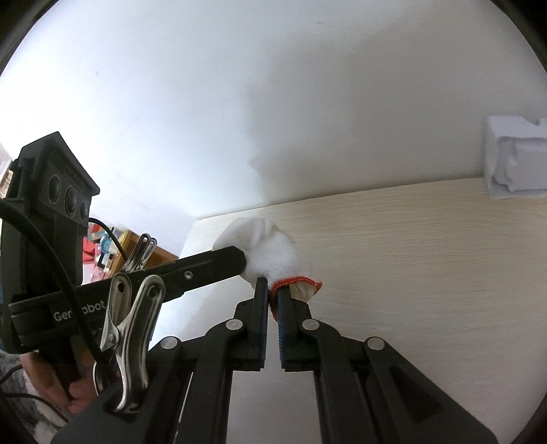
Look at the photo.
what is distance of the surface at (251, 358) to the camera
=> 6.1 centimetres
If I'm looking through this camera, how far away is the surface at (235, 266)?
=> 14.2 centimetres
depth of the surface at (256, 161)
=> 37.3 centimetres
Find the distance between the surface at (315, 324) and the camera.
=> 7.5 centimetres
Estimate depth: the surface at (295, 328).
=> 7.4 centimetres
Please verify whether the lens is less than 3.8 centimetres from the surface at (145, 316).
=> No
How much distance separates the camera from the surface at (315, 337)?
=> 6.7 centimetres
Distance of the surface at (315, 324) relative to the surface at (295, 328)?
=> 0.8 centimetres
